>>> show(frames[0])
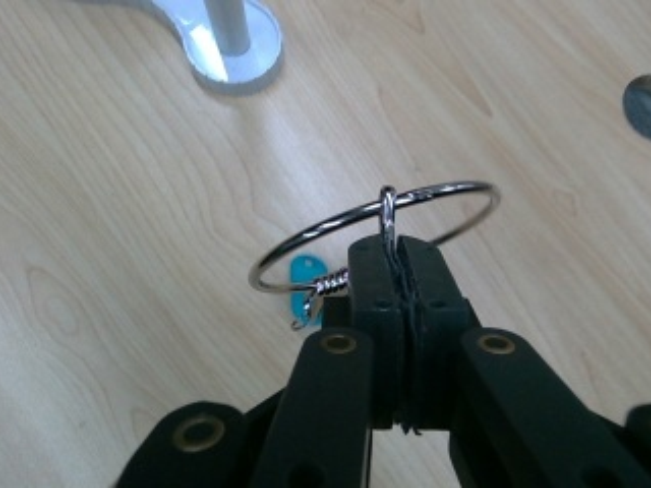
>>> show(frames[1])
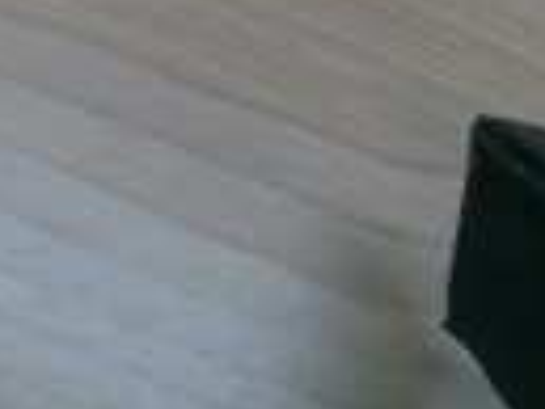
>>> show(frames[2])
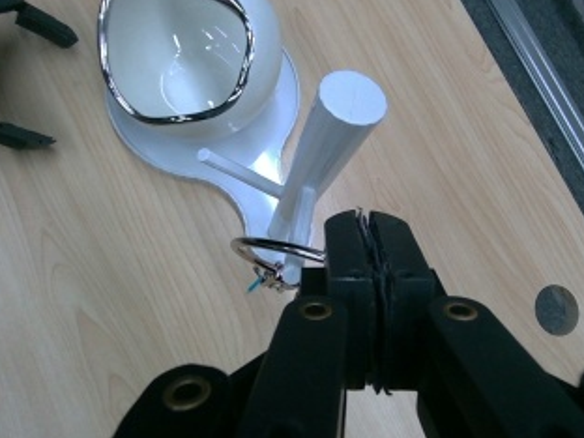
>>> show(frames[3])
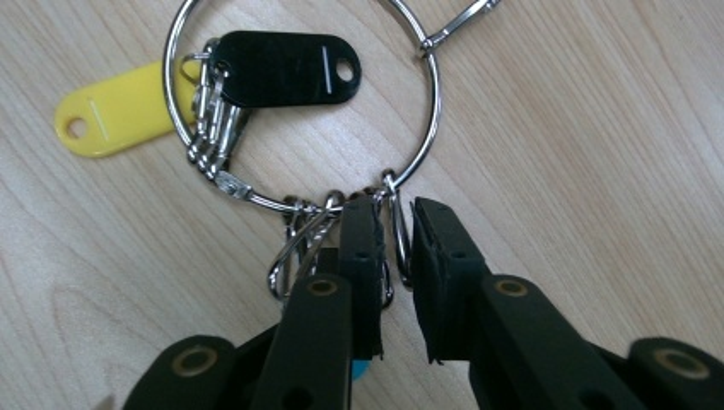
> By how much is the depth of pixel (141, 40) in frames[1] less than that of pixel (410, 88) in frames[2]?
27.9 centimeters
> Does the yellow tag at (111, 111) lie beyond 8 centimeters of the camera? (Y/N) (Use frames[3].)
Y
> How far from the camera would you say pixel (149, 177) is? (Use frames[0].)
26.3 centimeters
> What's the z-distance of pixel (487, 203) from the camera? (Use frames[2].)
39.0 centimeters
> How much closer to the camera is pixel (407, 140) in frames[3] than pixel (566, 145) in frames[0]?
15.4 centimeters
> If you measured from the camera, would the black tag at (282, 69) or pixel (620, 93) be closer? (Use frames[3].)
the black tag at (282, 69)
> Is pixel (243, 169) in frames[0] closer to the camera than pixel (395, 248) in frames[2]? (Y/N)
N
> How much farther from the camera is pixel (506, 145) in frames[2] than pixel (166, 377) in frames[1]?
29.1 centimeters
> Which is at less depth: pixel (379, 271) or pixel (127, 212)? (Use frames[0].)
pixel (379, 271)
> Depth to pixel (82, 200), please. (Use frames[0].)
25.8 centimeters
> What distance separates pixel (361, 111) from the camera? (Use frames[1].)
13.0 centimeters
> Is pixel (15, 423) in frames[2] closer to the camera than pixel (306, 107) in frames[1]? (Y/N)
N
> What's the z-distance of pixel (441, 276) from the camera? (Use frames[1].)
12.6 centimeters
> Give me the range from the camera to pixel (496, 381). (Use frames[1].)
10.2 centimeters
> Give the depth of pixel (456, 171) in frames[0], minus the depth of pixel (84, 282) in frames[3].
16.3 centimeters
